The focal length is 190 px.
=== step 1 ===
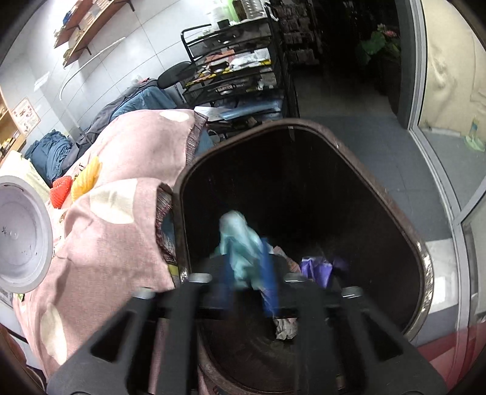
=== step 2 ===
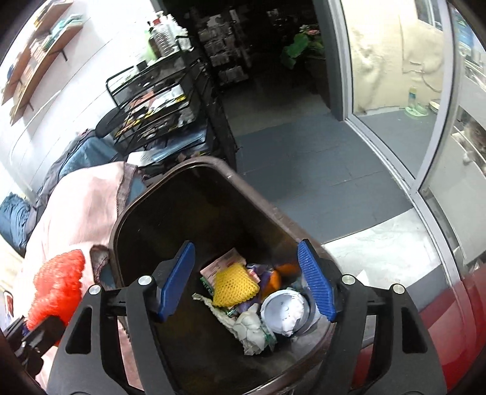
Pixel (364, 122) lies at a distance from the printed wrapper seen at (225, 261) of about 1357 millimeters.
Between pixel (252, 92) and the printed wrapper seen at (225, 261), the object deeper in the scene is pixel (252, 92).
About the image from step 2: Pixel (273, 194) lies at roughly 1035 millimeters from the camera.
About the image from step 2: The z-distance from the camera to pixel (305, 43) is 1238 millimeters.
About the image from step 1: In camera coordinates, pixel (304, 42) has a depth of 2056 millimeters.
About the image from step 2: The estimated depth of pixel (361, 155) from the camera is 1016 millimeters.
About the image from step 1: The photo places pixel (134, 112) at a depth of 386 millimeters.
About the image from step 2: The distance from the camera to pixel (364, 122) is 1110 millimeters.
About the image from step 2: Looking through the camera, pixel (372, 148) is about 1003 millimeters away.
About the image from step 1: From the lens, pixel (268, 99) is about 663 millimeters away.
